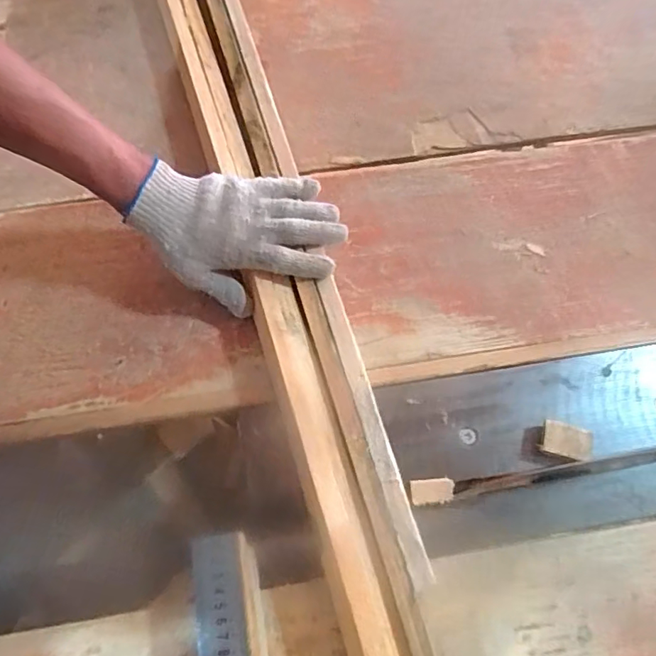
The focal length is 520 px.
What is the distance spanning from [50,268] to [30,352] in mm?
96

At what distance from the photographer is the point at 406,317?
0.517 metres

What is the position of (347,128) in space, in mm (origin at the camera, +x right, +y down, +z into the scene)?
(23, -236, 611)

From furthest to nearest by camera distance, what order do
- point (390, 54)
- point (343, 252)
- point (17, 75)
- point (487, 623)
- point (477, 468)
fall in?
point (390, 54) → point (343, 252) → point (477, 468) → point (487, 623) → point (17, 75)

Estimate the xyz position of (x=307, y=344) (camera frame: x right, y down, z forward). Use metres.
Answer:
(-0.018, 0.015, 0.463)

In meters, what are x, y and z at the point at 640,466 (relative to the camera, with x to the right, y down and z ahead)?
(0.285, 0.126, 0.470)

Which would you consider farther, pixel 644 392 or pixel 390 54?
pixel 390 54

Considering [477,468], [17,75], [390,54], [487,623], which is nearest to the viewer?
[17,75]

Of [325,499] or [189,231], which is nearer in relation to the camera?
[325,499]

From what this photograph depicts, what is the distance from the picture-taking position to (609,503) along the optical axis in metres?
0.460

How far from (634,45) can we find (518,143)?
235 mm

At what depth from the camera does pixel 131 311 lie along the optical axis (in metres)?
0.515

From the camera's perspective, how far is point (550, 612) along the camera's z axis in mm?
416

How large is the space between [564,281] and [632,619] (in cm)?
30.8

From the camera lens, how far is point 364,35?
0.682 m

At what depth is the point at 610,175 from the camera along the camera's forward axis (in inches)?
23.27

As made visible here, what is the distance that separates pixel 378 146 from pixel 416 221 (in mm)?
110

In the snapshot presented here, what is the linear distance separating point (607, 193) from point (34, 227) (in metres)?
0.632

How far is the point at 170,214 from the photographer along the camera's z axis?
457 millimetres

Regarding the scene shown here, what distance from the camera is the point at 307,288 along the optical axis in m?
0.486

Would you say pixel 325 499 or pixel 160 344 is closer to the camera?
pixel 325 499

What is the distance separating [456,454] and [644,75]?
21.37 inches

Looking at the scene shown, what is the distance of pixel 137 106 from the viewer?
640mm
